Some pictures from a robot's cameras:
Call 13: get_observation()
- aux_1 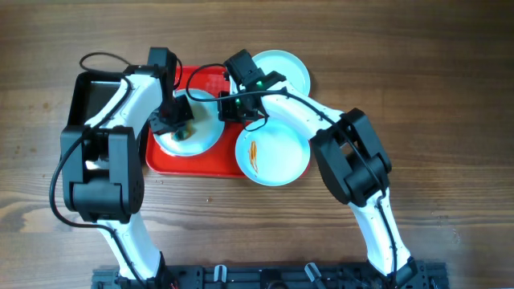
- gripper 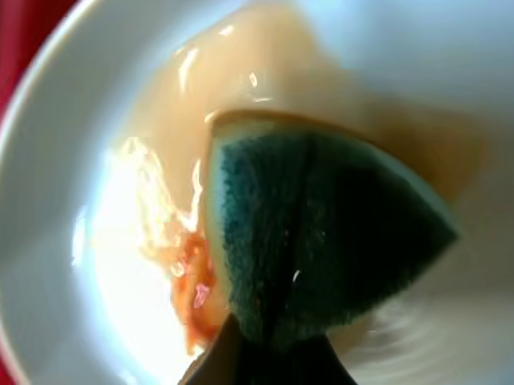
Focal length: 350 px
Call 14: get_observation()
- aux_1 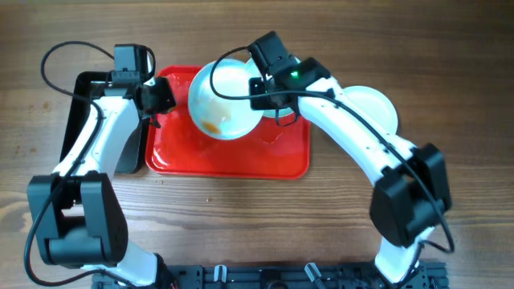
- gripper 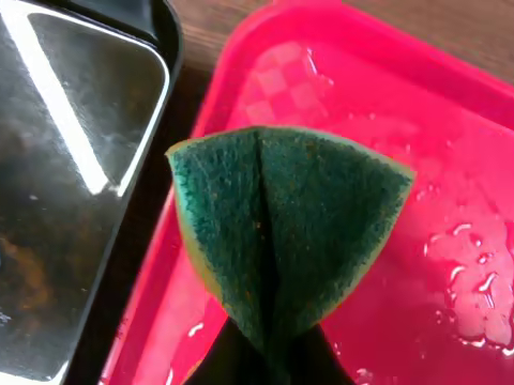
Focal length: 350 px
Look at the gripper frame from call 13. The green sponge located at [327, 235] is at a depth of 78 mm.
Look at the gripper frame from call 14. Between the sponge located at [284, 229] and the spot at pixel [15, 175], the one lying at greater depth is the spot at pixel [15, 175].
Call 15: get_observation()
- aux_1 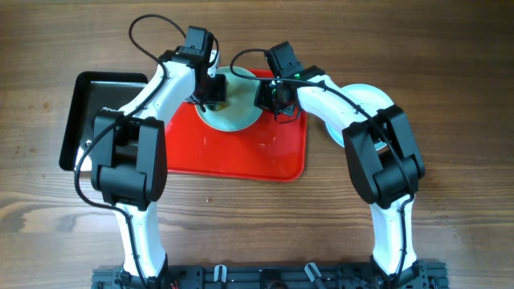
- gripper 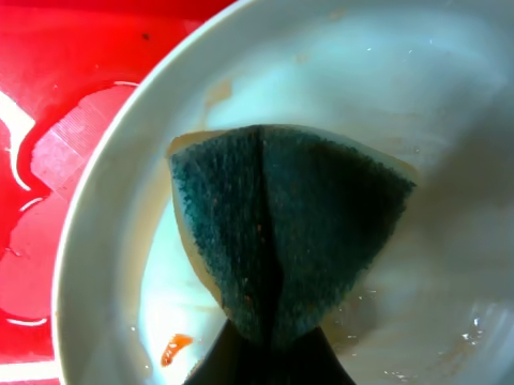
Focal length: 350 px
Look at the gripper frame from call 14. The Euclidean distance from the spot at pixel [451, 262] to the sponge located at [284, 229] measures 159 mm.
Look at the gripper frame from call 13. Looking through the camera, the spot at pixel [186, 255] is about 91 mm away.
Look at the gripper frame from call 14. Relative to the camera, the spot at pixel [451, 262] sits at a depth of 192 mm.
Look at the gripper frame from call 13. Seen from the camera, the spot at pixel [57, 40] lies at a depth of 74 mm.
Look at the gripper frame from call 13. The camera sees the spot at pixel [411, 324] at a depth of 101 mm.
